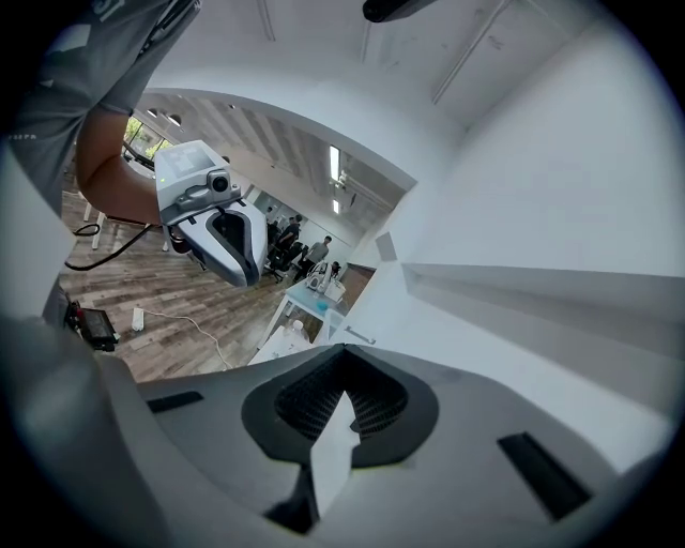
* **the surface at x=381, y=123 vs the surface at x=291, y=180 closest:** the surface at x=381, y=123
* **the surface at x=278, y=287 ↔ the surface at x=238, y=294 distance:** 133 cm
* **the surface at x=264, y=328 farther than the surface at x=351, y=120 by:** 98 cm
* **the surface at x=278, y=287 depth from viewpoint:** 361 cm
